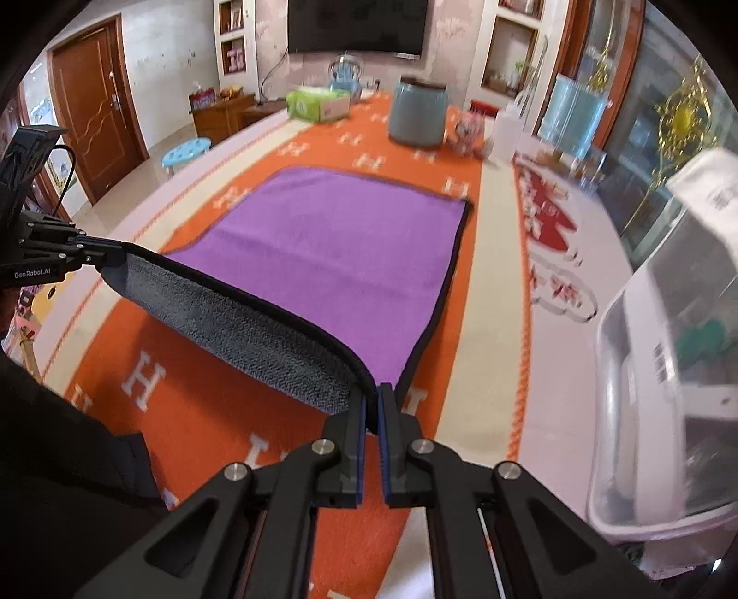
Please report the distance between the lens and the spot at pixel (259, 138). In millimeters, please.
482 mm.
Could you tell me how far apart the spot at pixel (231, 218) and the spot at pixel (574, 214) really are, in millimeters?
586 mm.
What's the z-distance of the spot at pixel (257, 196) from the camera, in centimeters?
34.5 cm.
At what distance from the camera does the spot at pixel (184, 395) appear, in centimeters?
19.9 cm.
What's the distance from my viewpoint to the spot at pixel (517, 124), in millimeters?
421 mm.
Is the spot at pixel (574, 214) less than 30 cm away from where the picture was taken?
No.
